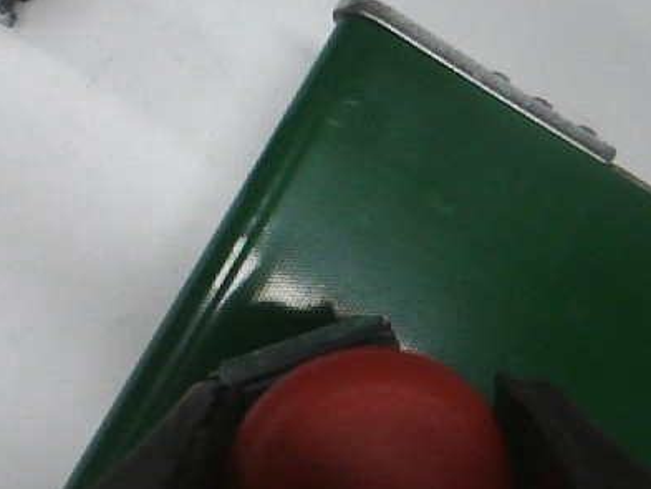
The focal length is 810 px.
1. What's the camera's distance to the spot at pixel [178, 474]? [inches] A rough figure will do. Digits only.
4
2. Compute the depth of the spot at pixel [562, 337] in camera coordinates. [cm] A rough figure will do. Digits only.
21
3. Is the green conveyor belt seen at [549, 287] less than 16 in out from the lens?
yep
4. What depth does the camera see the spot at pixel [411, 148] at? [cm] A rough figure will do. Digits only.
20
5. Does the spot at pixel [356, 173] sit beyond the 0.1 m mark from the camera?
yep
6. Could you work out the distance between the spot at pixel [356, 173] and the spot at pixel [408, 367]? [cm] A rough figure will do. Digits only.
10
